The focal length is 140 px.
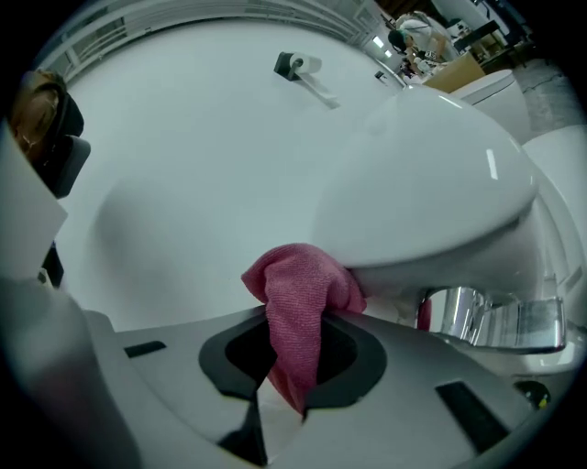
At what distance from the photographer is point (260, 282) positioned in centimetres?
10.1

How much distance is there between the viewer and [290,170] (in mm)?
313

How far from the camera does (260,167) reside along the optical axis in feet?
0.942

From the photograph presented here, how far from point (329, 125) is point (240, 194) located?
1.305ft

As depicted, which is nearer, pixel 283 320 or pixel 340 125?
pixel 283 320

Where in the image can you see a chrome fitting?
(482, 315)

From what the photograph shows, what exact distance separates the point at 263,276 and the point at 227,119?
0.402 meters

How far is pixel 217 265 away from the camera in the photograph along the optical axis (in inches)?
9.10

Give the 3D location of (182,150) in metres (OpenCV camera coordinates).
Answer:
(-0.251, -0.188, 0.226)

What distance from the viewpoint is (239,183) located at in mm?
266

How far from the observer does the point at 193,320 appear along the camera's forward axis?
19.7cm

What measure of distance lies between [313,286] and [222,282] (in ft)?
0.698

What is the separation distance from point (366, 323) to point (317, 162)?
37.6 centimetres

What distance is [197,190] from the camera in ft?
0.766

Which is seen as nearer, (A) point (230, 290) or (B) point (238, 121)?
(A) point (230, 290)

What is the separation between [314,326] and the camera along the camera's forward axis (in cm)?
7.5

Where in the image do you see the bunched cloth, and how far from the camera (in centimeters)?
(297, 289), 8.3 centimeters

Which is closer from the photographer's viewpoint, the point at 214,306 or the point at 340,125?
the point at 214,306

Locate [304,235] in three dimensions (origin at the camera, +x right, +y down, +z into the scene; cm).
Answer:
(1.8, 0.1, 30.1)
